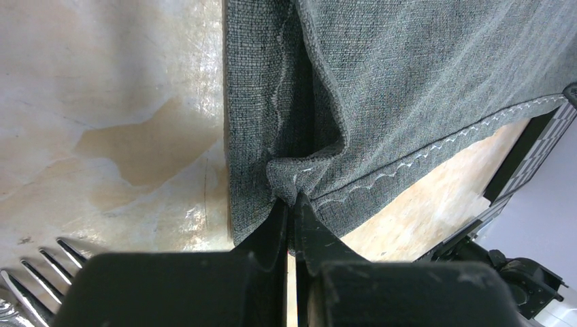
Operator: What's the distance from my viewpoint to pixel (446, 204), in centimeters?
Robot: Close to 38.1 centimeters.
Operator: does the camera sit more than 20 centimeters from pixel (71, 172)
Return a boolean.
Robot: False
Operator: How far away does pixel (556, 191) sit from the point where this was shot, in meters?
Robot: About 0.671 meters from the camera.
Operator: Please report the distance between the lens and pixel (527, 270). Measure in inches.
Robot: It's roughly 18.3 inches from the lens.
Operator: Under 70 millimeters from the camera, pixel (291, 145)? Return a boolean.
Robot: False
